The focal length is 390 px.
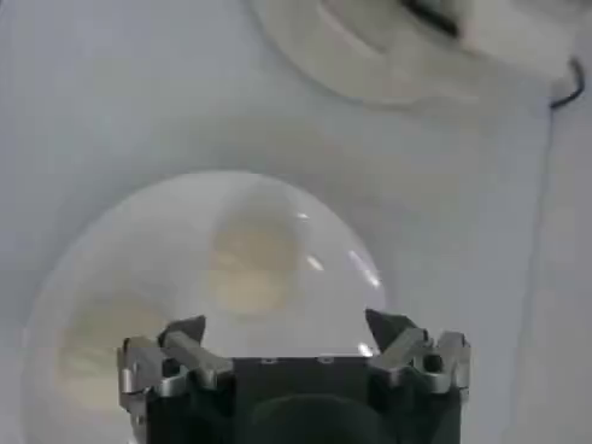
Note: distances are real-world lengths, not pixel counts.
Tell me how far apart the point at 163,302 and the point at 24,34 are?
240mm

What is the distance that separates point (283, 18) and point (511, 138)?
1.040ft

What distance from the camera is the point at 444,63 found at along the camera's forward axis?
272 millimetres

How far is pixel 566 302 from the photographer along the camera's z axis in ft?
1.436

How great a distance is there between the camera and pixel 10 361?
27.4 centimetres

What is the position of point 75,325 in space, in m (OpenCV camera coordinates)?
(-0.167, 0.078, 0.284)

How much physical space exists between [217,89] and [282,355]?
0.816 feet

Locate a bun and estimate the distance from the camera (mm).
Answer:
[253,266], 347 mm

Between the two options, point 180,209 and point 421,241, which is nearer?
point 180,209

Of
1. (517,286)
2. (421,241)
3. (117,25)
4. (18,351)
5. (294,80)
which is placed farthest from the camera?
(517,286)

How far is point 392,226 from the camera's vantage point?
1.357 feet

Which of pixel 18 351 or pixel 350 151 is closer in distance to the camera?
pixel 18 351

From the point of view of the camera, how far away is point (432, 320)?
0.423 metres

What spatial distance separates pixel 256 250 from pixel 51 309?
16.6 cm

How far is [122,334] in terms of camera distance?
301mm

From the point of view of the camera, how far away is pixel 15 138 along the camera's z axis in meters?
0.288

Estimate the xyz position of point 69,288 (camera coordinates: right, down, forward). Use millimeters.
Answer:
(-169, 50, 280)

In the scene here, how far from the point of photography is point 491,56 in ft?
0.719
